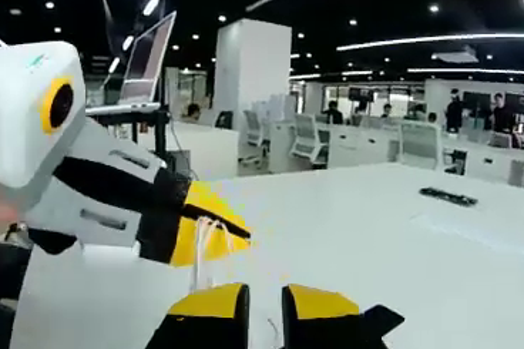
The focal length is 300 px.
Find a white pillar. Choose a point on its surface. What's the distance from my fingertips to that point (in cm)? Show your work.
Where the fingertips would meet: pixel (290, 279), depth: about 12.8 cm
White pillar: pixel (254, 47), depth: about 466.6 cm
Forward = object depth - fingertip depth = 466.6 - 12.8 = 453.8 cm
Right of the fingertips: about -18.8 cm
Down from the fingertips: about -181.9 cm
Distance = sqrt(forward^2 + right^2 + down^2) = sqrt(453.8^2 + (-18.8)^2 + (-181.9)^2) = 489.3 cm
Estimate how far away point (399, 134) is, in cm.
248.8
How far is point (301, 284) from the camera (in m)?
0.303
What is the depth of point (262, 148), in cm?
446.7
